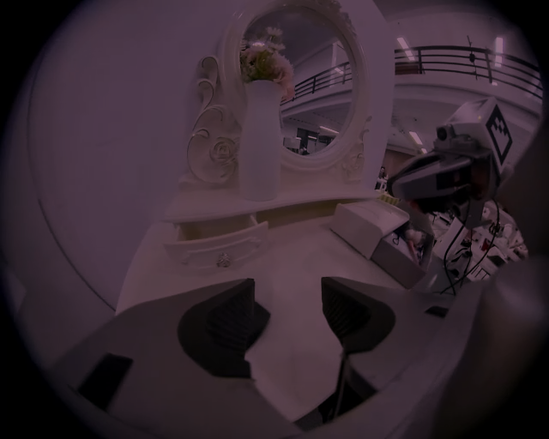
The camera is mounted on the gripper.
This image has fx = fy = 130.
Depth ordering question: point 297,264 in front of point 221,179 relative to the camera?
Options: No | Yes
Yes
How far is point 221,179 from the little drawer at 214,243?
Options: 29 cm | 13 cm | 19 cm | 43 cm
19 cm
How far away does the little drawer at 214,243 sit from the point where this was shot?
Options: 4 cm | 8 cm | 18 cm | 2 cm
18 cm
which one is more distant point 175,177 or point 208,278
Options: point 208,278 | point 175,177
point 175,177
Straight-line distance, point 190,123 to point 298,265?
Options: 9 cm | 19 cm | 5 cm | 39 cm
39 cm
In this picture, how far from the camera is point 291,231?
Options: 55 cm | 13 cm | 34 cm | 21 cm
34 cm
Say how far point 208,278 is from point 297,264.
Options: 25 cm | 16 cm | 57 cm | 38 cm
16 cm
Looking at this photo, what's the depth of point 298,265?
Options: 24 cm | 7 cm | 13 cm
24 cm
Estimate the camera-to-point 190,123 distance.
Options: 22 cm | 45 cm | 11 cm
22 cm
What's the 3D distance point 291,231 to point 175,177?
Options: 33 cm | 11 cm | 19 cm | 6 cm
33 cm
